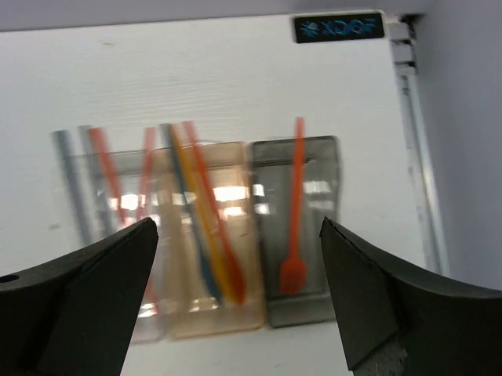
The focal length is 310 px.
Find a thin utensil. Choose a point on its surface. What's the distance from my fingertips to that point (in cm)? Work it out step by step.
Where the fingertips would meet: pixel (238, 226), depth ≈ 14.9 cm
Thin utensil: pixel (236, 274), depth ≈ 31.0 cm
Forward = object depth - fingertip depth = 31.0 - 14.9 = 16.1 cm
Right of the fingertips ≈ -0.9 cm
Down from the fingertips ≈ 6.6 cm
Distance = sqrt(forward^2 + right^2 + down^2) = sqrt(16.1^2 + (-0.9)^2 + 6.6^2) = 17.4 cm
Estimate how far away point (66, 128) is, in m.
0.33
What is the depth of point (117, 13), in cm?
32.6
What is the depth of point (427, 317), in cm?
6.0
